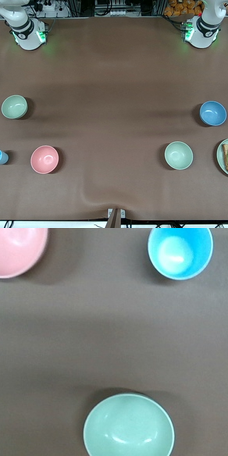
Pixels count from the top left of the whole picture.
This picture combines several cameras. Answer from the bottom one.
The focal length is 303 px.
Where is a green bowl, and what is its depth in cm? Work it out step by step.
Location: (129, 435)
Opposite edges: (89, 455), (168, 415)
Span in the image = √((168 - 89)² + (455 - 415)²) = 89 px
Real span ≈ 13.5 cm
Distance = focal length × real span / span in the image = 303 × 13.5 / 89 = 46.0 cm
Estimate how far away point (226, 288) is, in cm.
44.7
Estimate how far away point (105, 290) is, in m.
0.453
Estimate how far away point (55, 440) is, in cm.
51.4
